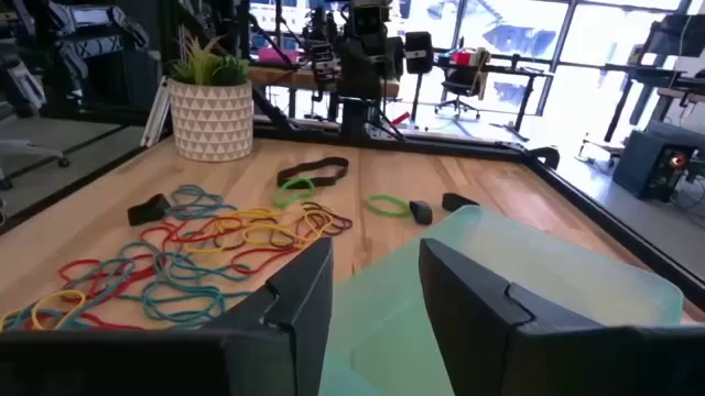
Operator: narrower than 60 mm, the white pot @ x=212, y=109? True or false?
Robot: False.
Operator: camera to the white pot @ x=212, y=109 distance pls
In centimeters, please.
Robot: 55.5 cm.
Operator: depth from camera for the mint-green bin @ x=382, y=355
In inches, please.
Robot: 10.8 in.
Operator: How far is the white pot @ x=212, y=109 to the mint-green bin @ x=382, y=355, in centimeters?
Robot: 45.0 cm.
